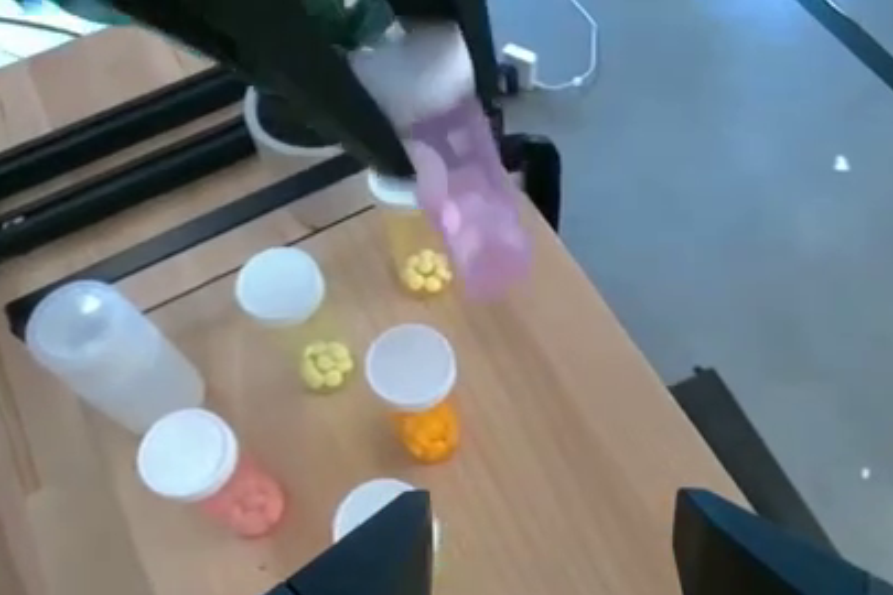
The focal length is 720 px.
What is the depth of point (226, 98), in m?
0.526
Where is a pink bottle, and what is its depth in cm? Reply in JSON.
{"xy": [417, 73], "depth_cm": 17.3}
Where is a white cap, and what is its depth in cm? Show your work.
Position in the image: (186, 461)
Edge pixels: (137, 455), (237, 455)
Size in the image = 237 - 137 = 100 px
Real size ≈ 2.8 cm
Depth = focal length * real size / size in the image = 720 * 2.8 / 100 = 20.2 cm
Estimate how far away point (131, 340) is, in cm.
22.6
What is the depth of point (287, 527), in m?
0.255
